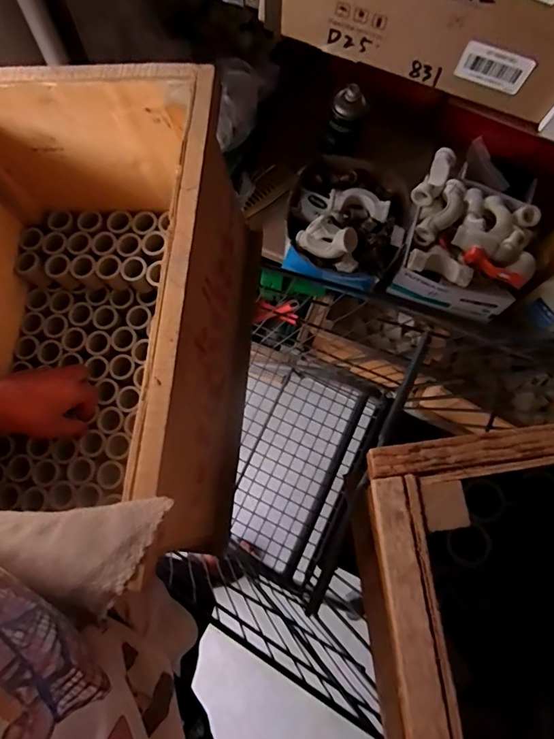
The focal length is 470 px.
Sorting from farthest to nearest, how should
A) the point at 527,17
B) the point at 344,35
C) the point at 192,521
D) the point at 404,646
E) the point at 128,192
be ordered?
the point at 128,192, the point at 192,521, the point at 344,35, the point at 527,17, the point at 404,646

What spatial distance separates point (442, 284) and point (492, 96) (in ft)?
1.412

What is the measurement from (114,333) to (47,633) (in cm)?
38.4

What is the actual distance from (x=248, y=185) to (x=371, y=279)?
0.300m

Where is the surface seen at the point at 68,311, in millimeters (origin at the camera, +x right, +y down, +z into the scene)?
(-264, -73, 600)

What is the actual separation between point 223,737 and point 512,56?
4.865 ft

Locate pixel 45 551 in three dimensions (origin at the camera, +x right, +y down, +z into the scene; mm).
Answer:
(-145, 114, 297)

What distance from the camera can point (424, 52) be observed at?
0.359m

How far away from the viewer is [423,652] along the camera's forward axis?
0.203 metres

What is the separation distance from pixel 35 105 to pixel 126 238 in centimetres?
16.8

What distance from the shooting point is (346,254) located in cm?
75.4

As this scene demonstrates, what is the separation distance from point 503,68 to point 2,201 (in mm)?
533

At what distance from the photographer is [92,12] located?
57.0 cm

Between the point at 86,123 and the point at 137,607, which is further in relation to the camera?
the point at 86,123

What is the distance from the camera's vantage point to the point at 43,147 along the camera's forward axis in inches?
19.18

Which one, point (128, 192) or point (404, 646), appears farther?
point (128, 192)

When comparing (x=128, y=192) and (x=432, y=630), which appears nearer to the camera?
(x=432, y=630)

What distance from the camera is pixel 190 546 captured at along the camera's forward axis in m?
0.448

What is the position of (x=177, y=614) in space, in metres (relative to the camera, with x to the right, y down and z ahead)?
(-0.097, 0.239, 0.462)

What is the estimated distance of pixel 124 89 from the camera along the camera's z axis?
1.344 feet

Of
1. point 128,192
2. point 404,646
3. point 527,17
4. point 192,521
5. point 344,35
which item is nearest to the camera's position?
point 404,646

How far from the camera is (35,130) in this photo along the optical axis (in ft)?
1.533

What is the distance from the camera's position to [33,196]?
56.4cm
